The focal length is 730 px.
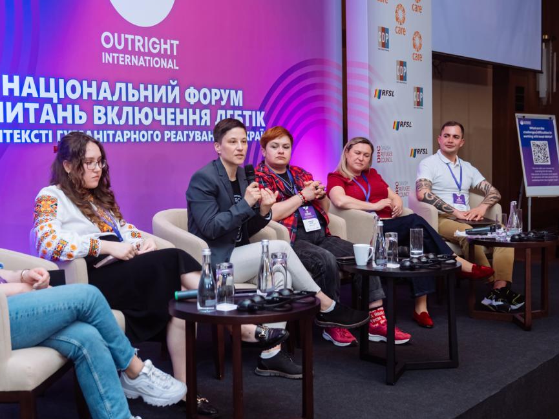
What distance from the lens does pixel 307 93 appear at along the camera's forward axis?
541cm

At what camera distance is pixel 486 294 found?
15.1 feet

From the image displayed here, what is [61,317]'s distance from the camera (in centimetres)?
227

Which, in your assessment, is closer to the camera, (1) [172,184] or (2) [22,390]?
(2) [22,390]

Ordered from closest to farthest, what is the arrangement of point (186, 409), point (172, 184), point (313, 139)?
1. point (186, 409)
2. point (172, 184)
3. point (313, 139)

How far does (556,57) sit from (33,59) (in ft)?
28.4

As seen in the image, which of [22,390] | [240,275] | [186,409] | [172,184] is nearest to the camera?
[22,390]

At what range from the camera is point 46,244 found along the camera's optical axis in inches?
112

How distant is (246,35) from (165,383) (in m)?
2.76

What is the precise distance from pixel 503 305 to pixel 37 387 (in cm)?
301

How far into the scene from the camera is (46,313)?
2240mm

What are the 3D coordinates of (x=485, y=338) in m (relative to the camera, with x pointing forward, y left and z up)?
(3.90, -1.07, -0.67)

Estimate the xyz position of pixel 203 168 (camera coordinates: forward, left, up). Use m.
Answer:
(3.44, 0.36, 0.19)

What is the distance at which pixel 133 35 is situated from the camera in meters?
4.02

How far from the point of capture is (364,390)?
3.05 metres

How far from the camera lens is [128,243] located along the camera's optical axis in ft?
9.95

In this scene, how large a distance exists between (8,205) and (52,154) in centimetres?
35

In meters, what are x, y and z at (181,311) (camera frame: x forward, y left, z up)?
(2.46, 0.33, -0.34)

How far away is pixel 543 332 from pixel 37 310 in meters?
2.78

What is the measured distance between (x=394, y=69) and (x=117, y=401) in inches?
164

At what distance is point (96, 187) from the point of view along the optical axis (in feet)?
10.5

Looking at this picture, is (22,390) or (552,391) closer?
(22,390)
